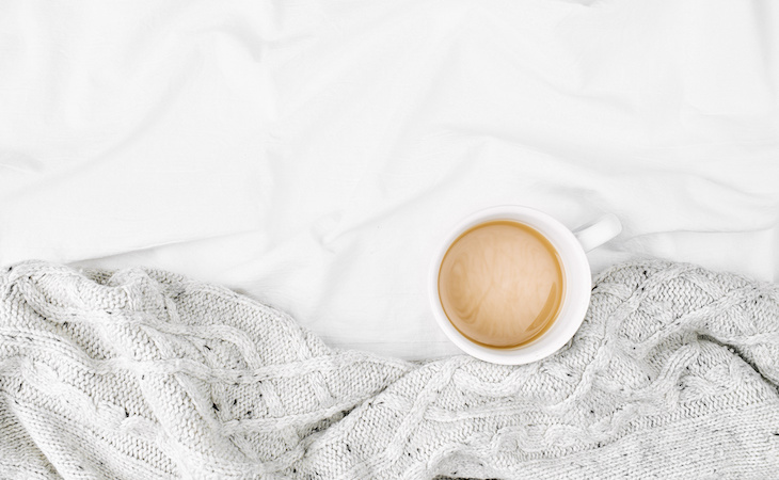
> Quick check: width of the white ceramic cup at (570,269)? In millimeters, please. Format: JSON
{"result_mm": 91}
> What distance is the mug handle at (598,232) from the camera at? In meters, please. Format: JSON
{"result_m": 0.478}
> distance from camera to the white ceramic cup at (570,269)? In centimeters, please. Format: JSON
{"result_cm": 49.2}
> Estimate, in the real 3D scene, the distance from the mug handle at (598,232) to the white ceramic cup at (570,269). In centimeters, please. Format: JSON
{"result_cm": 2.9}
